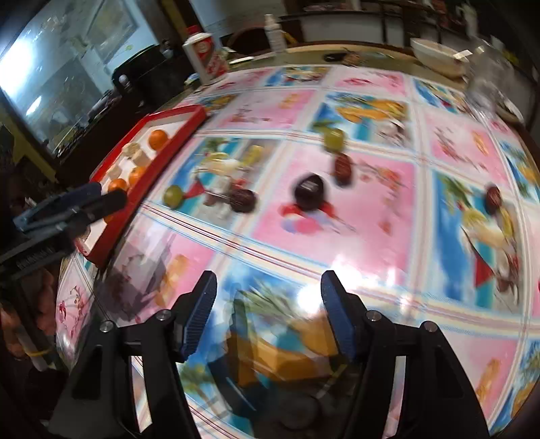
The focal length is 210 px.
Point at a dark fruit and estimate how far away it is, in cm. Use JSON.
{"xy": [310, 188], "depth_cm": 15.7}
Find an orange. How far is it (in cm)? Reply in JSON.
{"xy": [158, 137], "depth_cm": 27.2}
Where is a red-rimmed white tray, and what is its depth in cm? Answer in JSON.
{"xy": [100, 242], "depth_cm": 19.2}
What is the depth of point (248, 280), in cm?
15.4
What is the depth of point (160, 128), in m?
0.362
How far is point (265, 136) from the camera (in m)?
0.241
